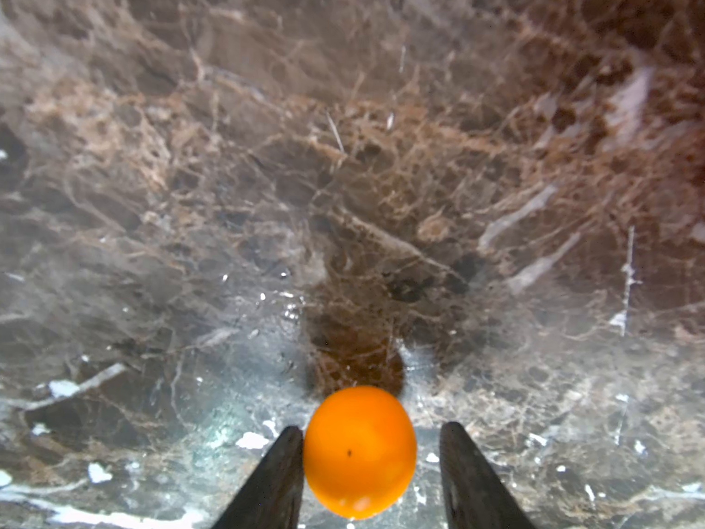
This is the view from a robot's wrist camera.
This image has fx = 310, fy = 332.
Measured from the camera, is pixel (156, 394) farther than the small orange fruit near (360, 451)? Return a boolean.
True
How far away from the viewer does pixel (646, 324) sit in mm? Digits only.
92
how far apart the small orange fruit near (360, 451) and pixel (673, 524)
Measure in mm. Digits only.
159
